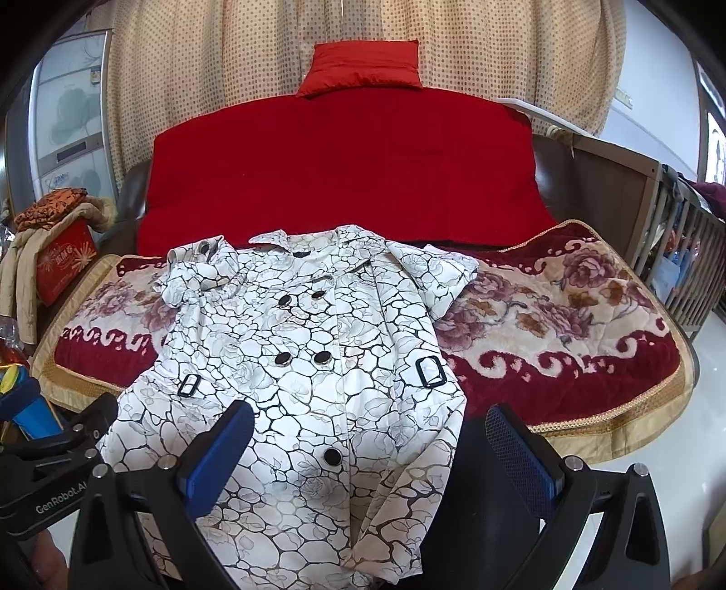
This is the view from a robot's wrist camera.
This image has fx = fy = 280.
Operator: Distance from camera to point 174,460: does it exceed 20 centimetres?
Robot: No
Operator: Distance from camera to point 476,180: does it exceed 43 centimetres?
Robot: Yes
Operator: Distance from camera to point 251,317: does it exceed 100 centimetres?
Robot: No
Operator: Distance from camera to point 258,159: does it exceed 50 centimetres?
Robot: Yes
Operator: Distance from camera to point 226,469: does it exceed 20 centimetres?
Robot: No
Operator: Distance from camera to point 345,85: does it exceed 30 centimetres?
Robot: Yes
Operator: How far off is point 235,381 from whoever took this picture? Measure in centimeters. Digits only.
Robot: 34.0
